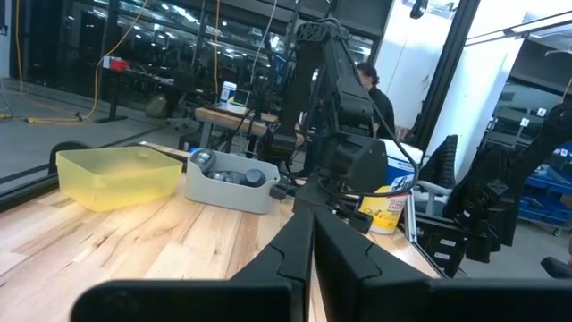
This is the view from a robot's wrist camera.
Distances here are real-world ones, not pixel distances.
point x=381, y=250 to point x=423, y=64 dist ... 15.6 feet
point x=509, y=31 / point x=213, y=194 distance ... 14.3 feet
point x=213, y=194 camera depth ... 2.0 feet
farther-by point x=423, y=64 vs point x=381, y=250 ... 13.4 feet
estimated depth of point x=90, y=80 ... 13.3 feet
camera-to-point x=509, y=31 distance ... 11.4 feet
